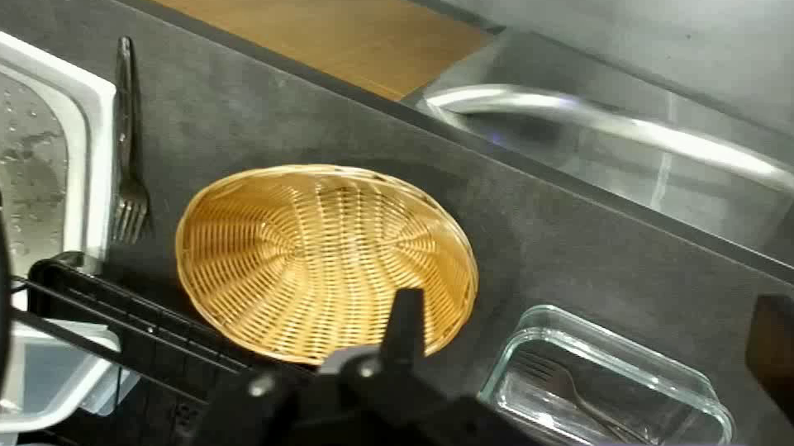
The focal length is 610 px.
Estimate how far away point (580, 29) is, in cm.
124.0
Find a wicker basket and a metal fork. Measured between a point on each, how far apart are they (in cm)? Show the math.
Wicker basket: pixel (305, 238), depth ≈ 48.7 cm
Metal fork: pixel (133, 199), depth ≈ 49.6 cm
Difference in the image plane ≈ 14.7 cm
Depth difference = 49.6 − 48.7 = 0.9 cm
Distance = √(difference in the image plane² + depth difference²) = √(14.7² + 0.9²) = 14.7 cm
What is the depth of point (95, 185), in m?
0.501
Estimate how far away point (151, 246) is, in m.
0.518
